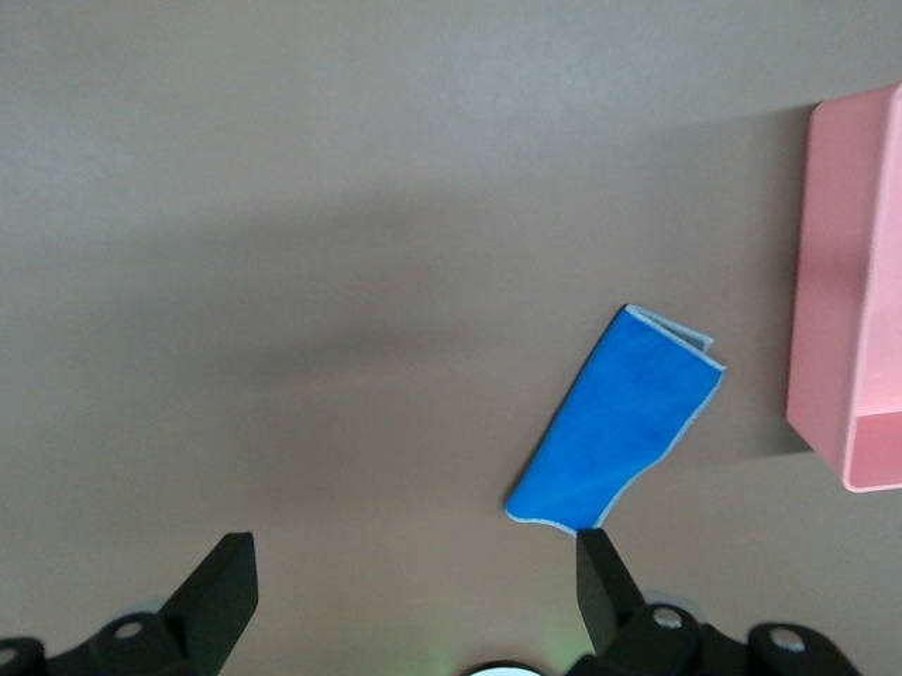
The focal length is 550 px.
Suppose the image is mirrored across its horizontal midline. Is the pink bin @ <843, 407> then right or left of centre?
Right.
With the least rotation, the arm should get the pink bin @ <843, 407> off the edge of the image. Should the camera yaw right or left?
Left.
